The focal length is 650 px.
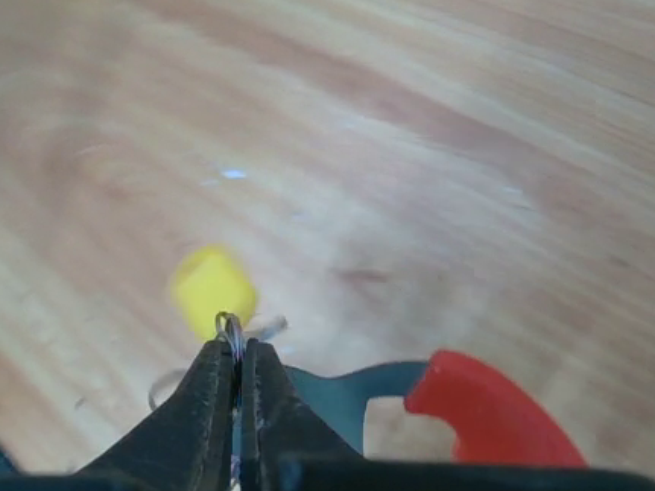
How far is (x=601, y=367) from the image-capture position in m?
0.218

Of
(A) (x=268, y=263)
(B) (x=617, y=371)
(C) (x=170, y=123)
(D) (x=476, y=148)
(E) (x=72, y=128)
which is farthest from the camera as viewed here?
(E) (x=72, y=128)

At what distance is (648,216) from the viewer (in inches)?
8.42

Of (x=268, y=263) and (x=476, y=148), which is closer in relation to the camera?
(x=476, y=148)

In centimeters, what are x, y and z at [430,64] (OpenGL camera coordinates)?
(3.6, 6.4, -24.4)

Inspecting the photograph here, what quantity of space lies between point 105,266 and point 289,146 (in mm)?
118

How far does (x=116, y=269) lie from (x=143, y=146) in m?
0.062

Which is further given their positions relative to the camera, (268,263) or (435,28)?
(268,263)

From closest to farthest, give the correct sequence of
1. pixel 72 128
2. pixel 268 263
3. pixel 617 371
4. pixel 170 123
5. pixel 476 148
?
pixel 617 371 → pixel 476 148 → pixel 268 263 → pixel 170 123 → pixel 72 128

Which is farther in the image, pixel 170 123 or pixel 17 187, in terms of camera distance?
pixel 17 187

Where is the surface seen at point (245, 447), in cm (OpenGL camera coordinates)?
(-1.1, -2.7, -8.6)

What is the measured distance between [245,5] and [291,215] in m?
0.093

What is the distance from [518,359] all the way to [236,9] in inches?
7.17

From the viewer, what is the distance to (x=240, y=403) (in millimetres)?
105

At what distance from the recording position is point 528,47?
0.753ft

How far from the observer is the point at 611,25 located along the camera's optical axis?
219mm

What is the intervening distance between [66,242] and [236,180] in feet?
0.368

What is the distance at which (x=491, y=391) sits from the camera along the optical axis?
0.222 metres

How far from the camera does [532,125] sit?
229 mm

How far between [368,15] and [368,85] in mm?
26

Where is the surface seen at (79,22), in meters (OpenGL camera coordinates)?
(-0.128, 0.115, -0.326)

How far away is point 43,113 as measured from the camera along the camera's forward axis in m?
0.338

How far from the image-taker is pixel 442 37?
242mm
